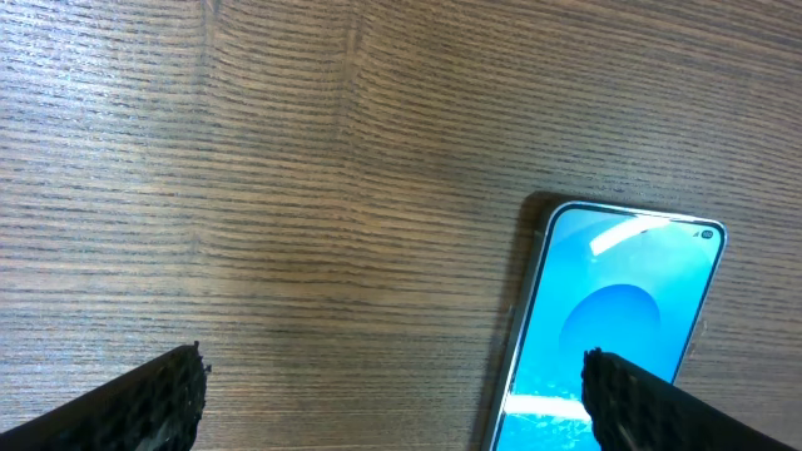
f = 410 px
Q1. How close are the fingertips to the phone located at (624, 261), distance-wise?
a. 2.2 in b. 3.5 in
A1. b

